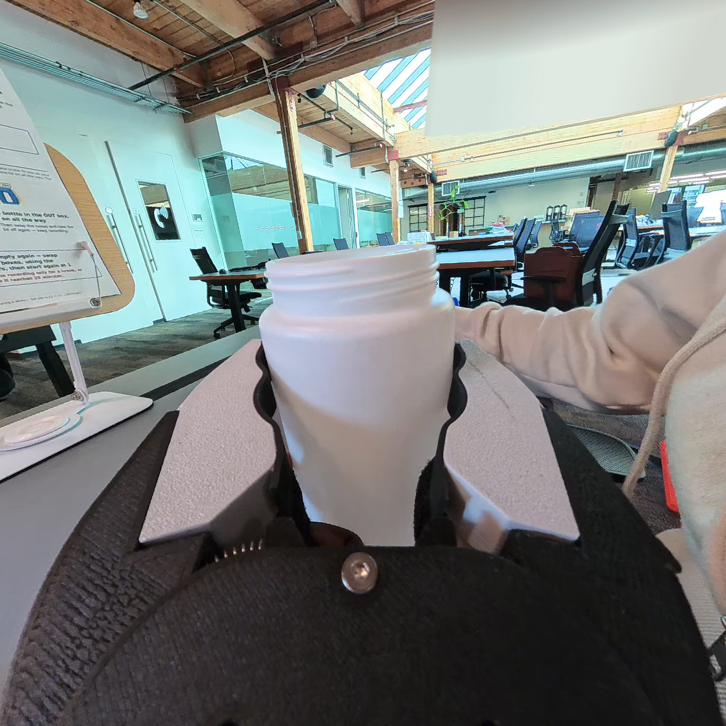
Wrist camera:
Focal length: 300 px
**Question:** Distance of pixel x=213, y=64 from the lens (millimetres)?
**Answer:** Roughly 4252 mm

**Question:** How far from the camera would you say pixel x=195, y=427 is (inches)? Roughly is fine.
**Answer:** Roughly 3 in

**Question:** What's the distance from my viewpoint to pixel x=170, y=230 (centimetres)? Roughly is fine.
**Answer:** Roughly 472 cm

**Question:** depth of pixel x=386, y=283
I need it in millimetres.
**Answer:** Roughly 84 mm

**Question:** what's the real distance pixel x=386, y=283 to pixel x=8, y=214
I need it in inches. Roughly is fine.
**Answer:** Roughly 21 in

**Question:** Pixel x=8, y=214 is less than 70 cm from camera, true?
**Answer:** Yes

